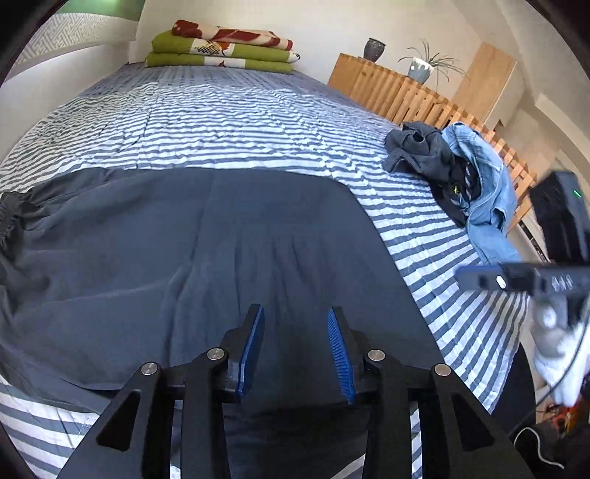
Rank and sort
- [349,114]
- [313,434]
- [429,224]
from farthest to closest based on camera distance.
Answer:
1. [349,114]
2. [429,224]
3. [313,434]

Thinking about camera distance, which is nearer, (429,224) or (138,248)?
(138,248)

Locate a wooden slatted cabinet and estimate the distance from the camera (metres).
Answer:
[405, 92], 0.836 metres

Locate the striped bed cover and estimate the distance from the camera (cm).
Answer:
(222, 118), 37.1 cm

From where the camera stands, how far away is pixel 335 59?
1.296 meters

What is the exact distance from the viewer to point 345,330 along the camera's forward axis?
92mm

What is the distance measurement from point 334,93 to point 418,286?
1.169 m

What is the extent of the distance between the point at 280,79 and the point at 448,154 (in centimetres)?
92.2

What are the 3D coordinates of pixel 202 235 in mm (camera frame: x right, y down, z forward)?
(-81, -10, 185)

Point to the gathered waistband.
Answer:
(8, 218)

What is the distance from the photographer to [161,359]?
117mm

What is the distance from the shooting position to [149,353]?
0.116 m

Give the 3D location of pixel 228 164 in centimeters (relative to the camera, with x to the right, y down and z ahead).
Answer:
(-9.0, -10.8, 27.4)

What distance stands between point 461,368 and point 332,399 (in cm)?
16.9

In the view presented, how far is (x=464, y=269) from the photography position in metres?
0.261

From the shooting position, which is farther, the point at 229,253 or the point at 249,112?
the point at 249,112

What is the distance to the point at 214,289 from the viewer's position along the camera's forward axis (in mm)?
161

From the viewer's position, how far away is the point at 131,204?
173 mm

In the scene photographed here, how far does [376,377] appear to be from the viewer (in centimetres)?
6.6

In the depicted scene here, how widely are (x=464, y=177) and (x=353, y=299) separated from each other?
46.8cm
